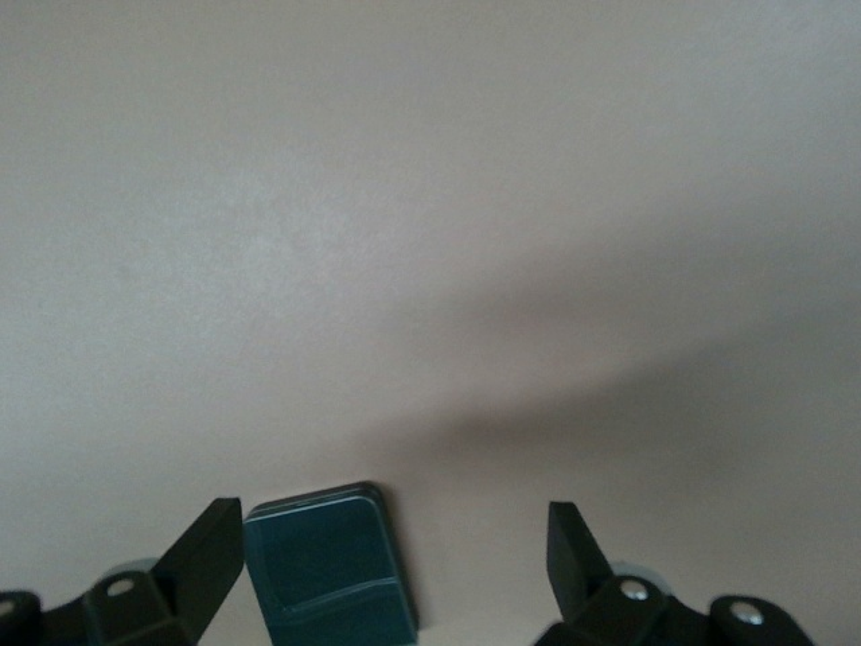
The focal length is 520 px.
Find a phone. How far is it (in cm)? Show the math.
Pixel: (328, 571)
Edge pixels: (256, 593), (400, 560)
Size in the image = √((400 − 256)² + (593 − 560)²) = 148 px
Physical size ≈ 7.4 cm
Depth = focal length × physical size ÷ size in the image = 520 × 7.4 ÷ 148 = 26.0 cm
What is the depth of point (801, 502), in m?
0.249
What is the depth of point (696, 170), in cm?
23.4
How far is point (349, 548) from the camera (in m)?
0.249
